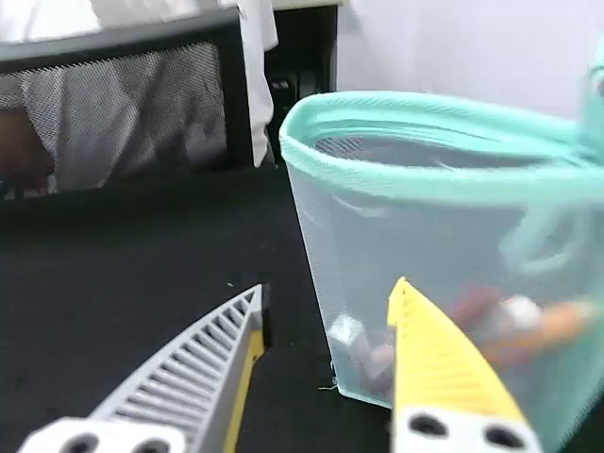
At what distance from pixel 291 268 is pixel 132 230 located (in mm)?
162

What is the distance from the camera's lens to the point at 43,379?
301 mm

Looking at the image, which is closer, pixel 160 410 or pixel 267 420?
pixel 160 410

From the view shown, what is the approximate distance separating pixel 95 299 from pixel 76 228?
9.9 cm

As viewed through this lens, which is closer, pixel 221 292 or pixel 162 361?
pixel 162 361

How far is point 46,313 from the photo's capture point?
34.4 cm

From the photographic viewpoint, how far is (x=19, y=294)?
36.0 centimetres

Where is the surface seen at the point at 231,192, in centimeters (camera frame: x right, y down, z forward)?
(-6.3, -2.9, 44.8)

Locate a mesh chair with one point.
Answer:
[124, 105]

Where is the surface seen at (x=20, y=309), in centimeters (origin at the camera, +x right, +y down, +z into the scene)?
(-22.1, 7.2, 35.0)

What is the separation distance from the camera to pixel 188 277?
36.5cm

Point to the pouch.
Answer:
(425,217)

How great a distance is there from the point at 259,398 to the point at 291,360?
0.111 feet

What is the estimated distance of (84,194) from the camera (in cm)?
45.8

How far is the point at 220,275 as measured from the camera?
0.37m

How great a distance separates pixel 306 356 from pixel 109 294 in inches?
6.79

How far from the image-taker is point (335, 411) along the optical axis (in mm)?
274

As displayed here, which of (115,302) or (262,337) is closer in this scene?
(262,337)

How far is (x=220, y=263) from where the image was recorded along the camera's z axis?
37.5cm
